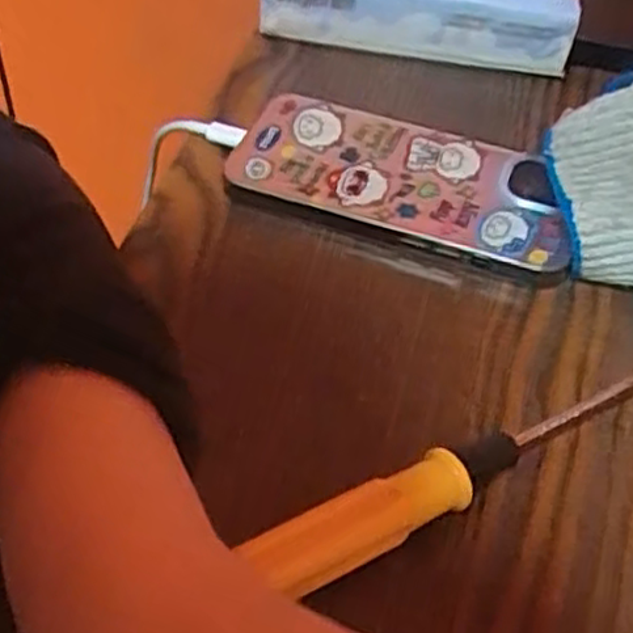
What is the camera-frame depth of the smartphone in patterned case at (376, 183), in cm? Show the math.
Edges: (228, 155), (570, 249)
Physical span across the line of sight ≈ 14.4 cm
Span in pixels = sqrt((570 - 228)^2 + (249 - 155)^2) = 355 px
Focal length ≈ 850 px
Depth = focal length * physical span / span in pixels = 850 * 14.4 / 355 = 34.5 cm
